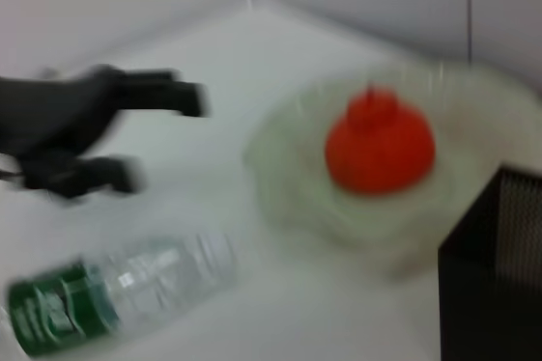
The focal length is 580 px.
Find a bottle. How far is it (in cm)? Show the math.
Pixel: (128, 291)
Opposite edges: (92, 260), (114, 334)
Size in the image = √((114 - 92)² + (334 - 260)²) = 77 px
Physical size ≈ 5.1 cm
Depth = focal length × physical size / size in the image = 580 × 5.1 / 77 = 38.4 cm
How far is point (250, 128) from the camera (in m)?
0.547
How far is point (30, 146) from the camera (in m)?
0.335
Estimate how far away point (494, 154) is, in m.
0.432
